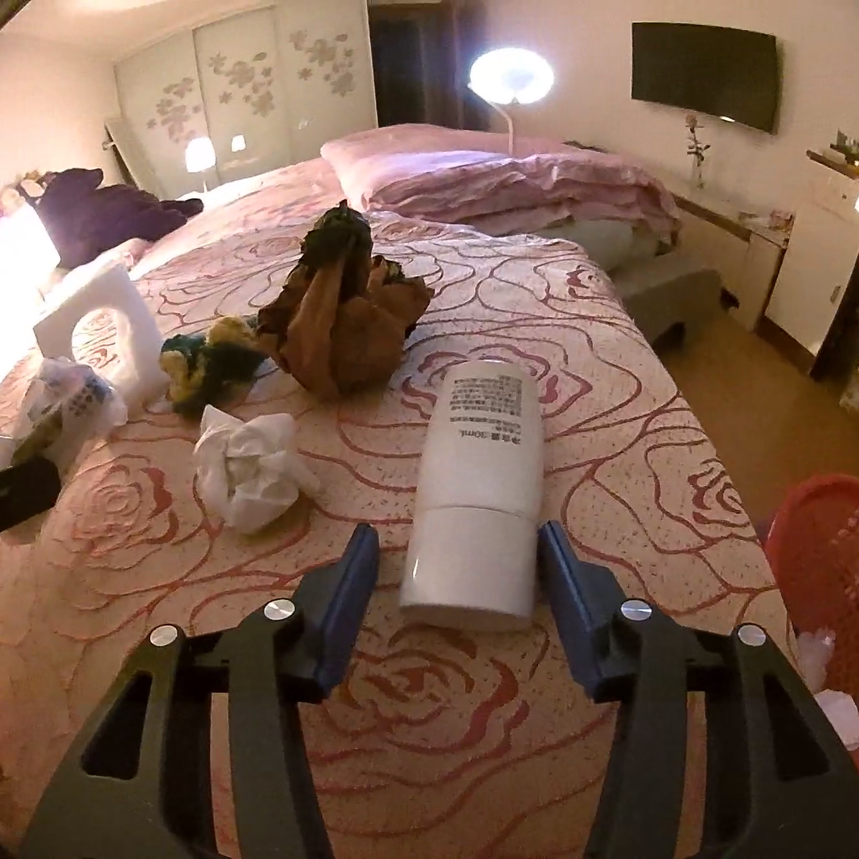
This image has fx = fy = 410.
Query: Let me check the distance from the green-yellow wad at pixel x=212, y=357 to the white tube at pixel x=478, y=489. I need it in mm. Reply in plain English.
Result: The estimated distance from the white tube at pixel x=478, y=489 to the green-yellow wad at pixel x=212, y=357 is 141 millimetres.
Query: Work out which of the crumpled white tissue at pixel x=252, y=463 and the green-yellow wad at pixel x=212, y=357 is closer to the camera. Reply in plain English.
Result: Of the green-yellow wad at pixel x=212, y=357 and the crumpled white tissue at pixel x=252, y=463, the one nearer the lens is the crumpled white tissue.
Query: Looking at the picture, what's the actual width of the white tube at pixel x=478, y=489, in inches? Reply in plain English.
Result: The white tube at pixel x=478, y=489 is approximately 1.5 inches in width.
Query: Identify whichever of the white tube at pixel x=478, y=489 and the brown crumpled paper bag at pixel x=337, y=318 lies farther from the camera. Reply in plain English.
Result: Ranking the white tube at pixel x=478, y=489 and the brown crumpled paper bag at pixel x=337, y=318 by depth, the farther comes out as the brown crumpled paper bag.
